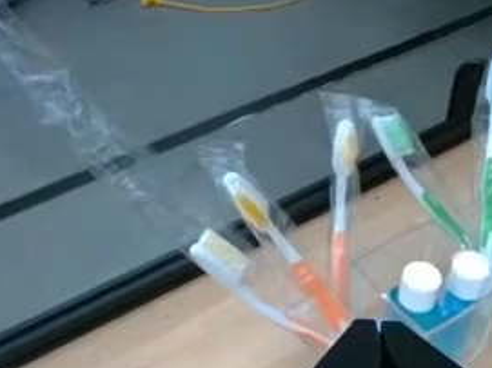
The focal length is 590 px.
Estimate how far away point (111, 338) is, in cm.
41.8
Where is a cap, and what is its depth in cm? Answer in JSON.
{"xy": [420, 281], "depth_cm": 33.4}
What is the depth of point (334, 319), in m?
0.330
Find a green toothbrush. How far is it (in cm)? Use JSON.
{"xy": [393, 131], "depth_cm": 33.2}
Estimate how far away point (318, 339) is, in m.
0.323
